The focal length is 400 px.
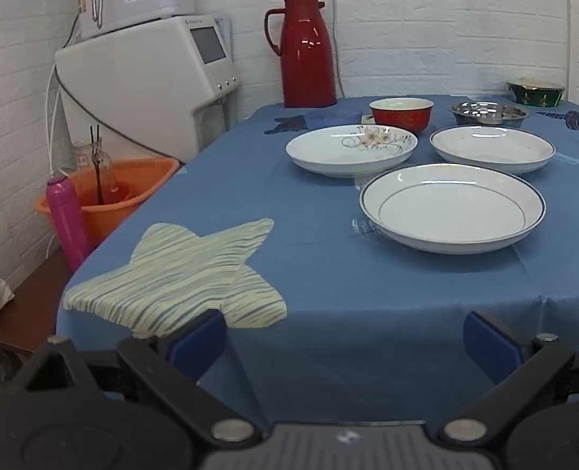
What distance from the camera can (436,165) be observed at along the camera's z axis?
1.398 ft

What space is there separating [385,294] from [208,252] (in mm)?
180

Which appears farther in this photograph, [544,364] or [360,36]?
[360,36]

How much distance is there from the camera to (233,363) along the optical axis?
0.31 m

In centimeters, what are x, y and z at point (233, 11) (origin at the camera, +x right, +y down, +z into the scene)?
(-17.7, -61.4, 98.1)

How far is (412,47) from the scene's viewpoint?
0.95 metres

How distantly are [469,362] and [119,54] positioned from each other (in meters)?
0.96

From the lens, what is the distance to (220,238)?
0.41 metres

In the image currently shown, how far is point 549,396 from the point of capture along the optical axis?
7.0 centimetres

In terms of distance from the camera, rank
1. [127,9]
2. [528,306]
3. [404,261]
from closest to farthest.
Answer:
[528,306], [404,261], [127,9]

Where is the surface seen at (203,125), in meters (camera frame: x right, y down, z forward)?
(-0.225, -0.273, 0.974)

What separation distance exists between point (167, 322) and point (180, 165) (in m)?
0.72

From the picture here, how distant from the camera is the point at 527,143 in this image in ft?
1.64

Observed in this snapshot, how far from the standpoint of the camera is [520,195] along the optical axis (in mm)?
357

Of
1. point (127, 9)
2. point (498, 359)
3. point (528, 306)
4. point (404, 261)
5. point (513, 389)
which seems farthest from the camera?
point (127, 9)

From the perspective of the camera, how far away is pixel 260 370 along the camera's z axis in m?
0.31

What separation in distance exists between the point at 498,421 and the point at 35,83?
1.22 m

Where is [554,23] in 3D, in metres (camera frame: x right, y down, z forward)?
(0.720, -0.598, 0.815)

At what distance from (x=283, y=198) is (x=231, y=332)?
211 mm

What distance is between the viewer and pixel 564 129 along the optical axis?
61.6 centimetres

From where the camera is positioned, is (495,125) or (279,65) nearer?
(495,125)

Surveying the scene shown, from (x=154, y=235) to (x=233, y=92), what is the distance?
772 mm
